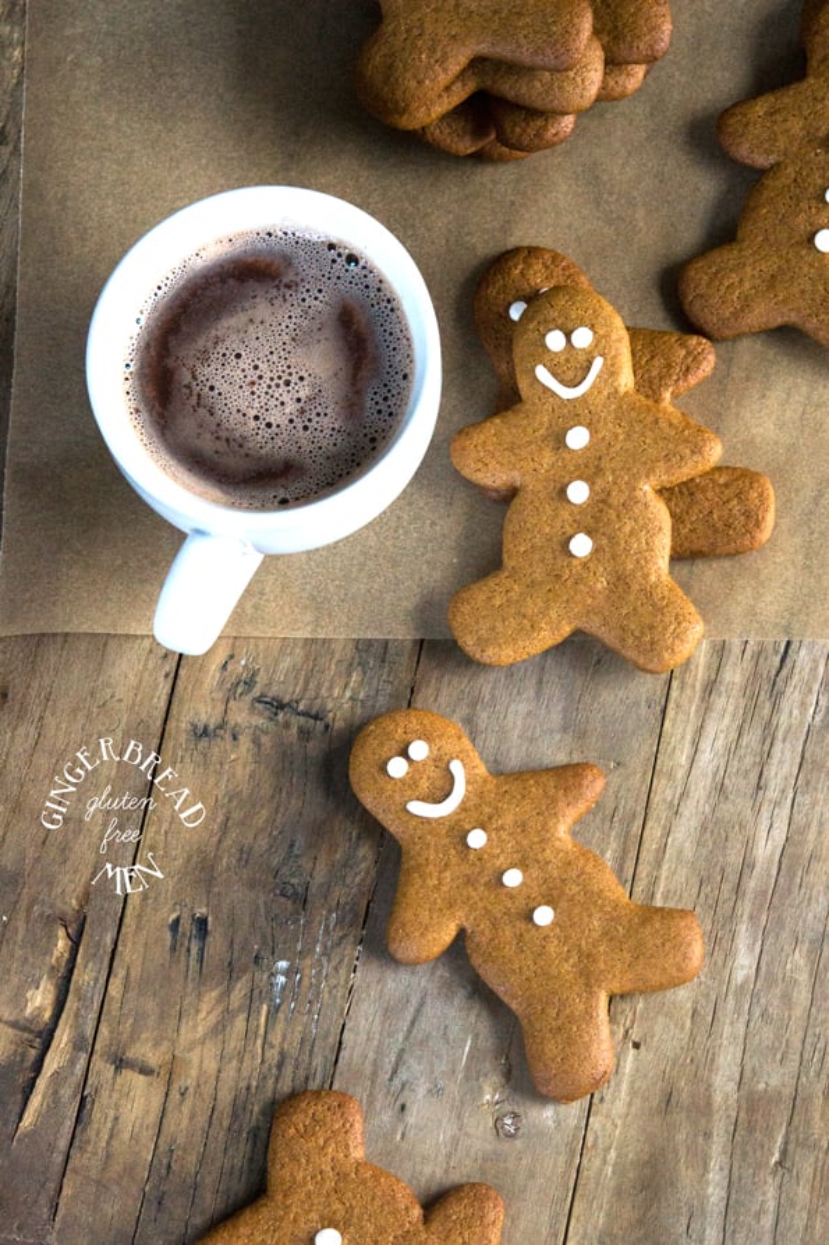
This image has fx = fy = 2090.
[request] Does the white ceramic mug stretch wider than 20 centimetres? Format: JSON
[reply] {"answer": false}
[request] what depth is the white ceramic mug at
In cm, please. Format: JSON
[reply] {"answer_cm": 50.3}
